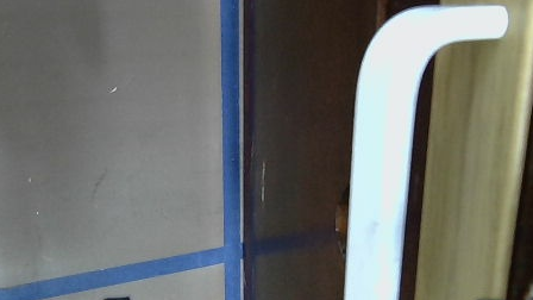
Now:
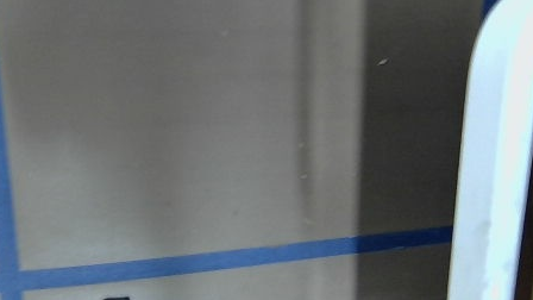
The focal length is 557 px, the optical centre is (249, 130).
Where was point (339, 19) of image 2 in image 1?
[56, 47]
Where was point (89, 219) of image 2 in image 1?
out of view
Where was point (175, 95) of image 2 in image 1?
out of view
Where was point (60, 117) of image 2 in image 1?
out of view
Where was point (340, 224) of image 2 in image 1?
[87, 258]
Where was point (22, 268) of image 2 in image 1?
out of view
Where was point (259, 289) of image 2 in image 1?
out of view
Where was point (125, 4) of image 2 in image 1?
out of view
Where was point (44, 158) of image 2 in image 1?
out of view
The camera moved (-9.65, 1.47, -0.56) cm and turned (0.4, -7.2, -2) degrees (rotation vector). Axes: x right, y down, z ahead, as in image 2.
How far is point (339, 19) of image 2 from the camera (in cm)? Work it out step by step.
Match in image 1: (56, 47)
Lens distortion: small
Without the rotation = (56, 47) rotated by (-0.4, 7.2, 2) degrees = (134, 48)
Shift in x = 134 - 339 = -205 px
Pixels from centre = 134 - 249 = -115 px
Depth = (focal length × move right - pixels from centre × move ahead) / shift = (557 × (-9.65) - (-115) × (-0.56)) / (-205) = (-5375.05 - 64.4) / (-205) = -5439.45 / (-205) = 26.5 cm
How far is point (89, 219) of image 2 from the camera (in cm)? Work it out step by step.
Match in image 1: out of view, so can't triangulate
Depth by eye ≈ 26.2 cm
